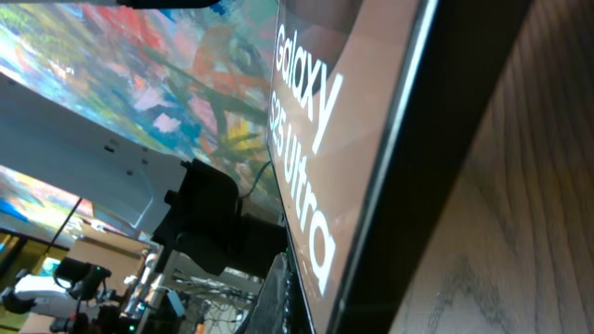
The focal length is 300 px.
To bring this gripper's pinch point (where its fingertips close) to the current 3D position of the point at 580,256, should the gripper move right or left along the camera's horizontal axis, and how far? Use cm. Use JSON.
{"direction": "right", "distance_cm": 13.6}

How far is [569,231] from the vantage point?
0.490 ft

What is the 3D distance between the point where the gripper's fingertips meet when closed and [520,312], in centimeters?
13.5

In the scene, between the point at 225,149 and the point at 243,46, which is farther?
the point at 225,149

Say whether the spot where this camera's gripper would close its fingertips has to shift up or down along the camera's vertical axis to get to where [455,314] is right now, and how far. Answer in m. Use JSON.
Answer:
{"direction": "down", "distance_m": 0.055}

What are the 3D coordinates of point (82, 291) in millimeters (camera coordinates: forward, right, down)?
(841, -598, 357)

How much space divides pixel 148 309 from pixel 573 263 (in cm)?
137.3

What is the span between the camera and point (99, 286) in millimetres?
889

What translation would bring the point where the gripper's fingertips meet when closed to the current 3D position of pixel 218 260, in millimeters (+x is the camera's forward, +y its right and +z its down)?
(198, -73, 57)

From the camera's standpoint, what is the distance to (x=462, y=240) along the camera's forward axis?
0.20m

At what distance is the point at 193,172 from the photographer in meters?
0.30

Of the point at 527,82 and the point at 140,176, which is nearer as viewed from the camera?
the point at 527,82

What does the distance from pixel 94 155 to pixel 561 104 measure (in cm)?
33.0

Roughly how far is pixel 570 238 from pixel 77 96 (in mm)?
1477

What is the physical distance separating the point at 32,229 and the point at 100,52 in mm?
3498

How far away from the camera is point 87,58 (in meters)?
1.00

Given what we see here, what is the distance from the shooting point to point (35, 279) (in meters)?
0.94

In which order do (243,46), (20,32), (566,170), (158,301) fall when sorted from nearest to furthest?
(566,170), (243,46), (20,32), (158,301)

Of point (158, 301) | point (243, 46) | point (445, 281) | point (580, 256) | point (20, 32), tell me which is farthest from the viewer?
point (158, 301)

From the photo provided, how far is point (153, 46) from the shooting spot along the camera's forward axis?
898 mm

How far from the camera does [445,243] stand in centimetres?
20.8

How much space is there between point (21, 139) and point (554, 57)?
376mm

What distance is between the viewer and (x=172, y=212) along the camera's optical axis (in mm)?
267

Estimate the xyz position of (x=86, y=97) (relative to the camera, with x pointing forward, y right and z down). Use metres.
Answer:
(1.183, -0.822, -0.269)

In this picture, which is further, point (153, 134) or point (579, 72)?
point (153, 134)

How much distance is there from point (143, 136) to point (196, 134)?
0.28m

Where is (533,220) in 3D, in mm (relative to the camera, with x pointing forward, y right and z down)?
(166, 133, 30)
